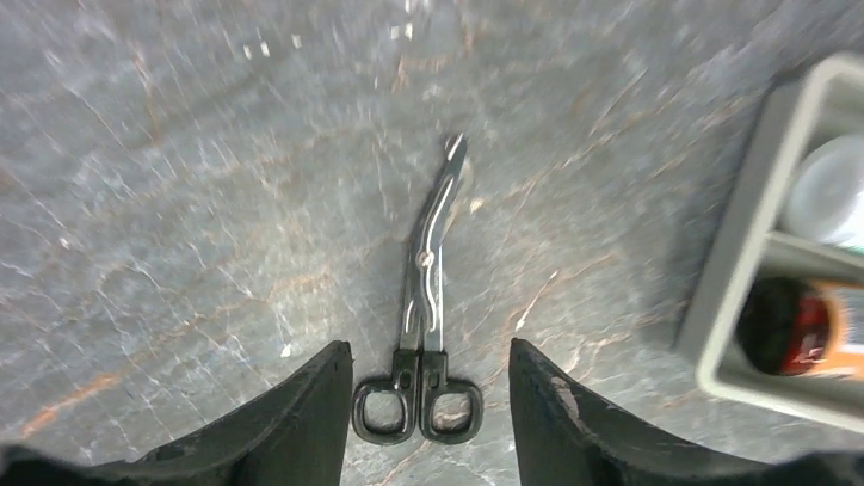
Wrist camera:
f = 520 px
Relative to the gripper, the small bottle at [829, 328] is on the right.
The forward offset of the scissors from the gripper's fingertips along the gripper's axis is 0.041 meters.
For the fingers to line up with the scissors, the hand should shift 0.006 meters left.
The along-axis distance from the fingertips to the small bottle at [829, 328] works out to 0.038 meters.
